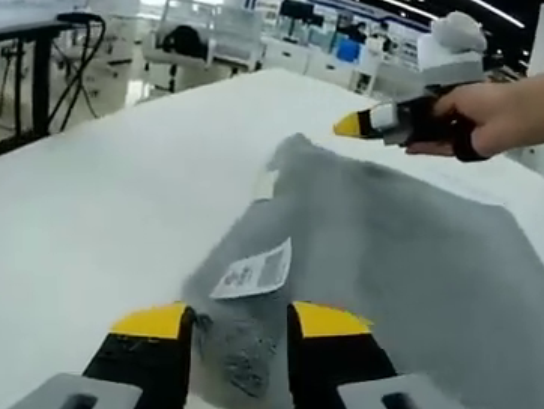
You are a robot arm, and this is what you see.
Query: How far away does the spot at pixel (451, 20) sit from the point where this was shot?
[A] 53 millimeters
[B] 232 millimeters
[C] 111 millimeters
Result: [B] 232 millimeters
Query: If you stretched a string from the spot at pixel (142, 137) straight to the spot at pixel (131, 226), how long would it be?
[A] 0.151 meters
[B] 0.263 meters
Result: [A] 0.151 meters
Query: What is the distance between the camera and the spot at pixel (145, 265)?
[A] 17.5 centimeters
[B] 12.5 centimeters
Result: [A] 17.5 centimeters
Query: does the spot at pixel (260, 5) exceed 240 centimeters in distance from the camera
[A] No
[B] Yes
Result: [B] Yes
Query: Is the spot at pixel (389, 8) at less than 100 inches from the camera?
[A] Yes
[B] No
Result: [B] No
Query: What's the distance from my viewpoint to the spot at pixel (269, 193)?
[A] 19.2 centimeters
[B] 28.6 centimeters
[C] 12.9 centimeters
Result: [B] 28.6 centimeters
